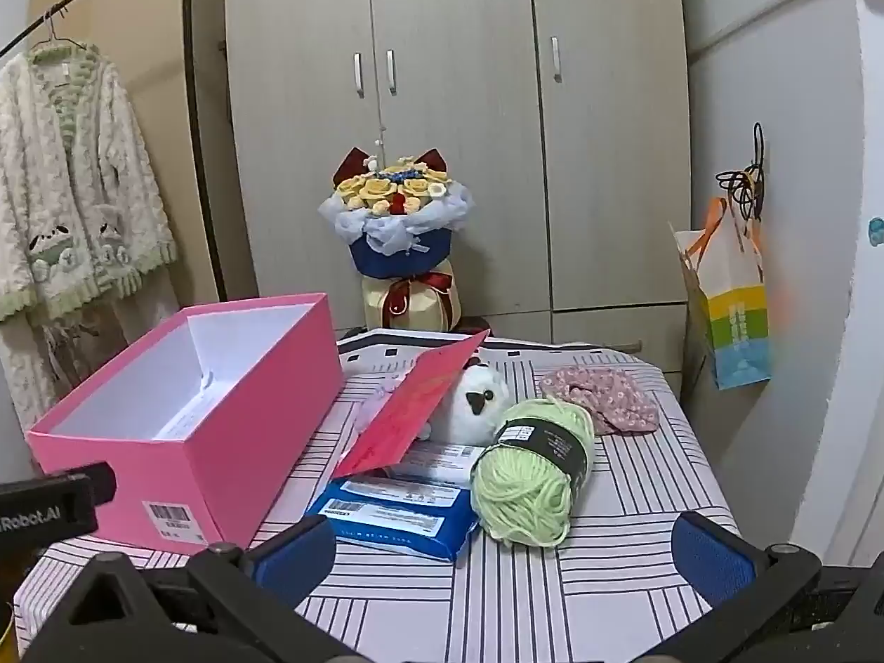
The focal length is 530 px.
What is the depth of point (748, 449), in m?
0.950
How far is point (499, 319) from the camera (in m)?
1.239
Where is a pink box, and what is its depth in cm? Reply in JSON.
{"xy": [233, 399], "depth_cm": 35.0}
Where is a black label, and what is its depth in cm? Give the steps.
Position in the image: (533, 435)
Edges: (497, 434), (586, 469)
Apparent size = √((586 - 497)² + (469 - 434)²) = 96 px
Physical size ≈ 6.7 cm
Depth = focal length · physical size / apparent size = 530 · 6.7 / 96 = 37.0 cm
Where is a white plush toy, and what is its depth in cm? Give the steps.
Position in the image: (467, 416)
Edges: (451, 443), (498, 373)
Apparent size = √((498 - 451)² + (443 - 373)²) = 84 px
Physical size ≈ 7.0 cm
Depth = focal length · physical size / apparent size = 530 · 7.0 / 84 = 44.2 cm
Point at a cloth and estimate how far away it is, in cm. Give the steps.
Position in the image: (607, 393)
Edges: (562, 368), (649, 431)
Apparent size = √((649 - 562)² + (431 - 368)²) = 107 px
Physical size ≈ 10.2 cm
Depth = focal length · physical size / apparent size = 530 · 10.2 / 107 = 50.5 cm
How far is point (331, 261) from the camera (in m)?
1.143
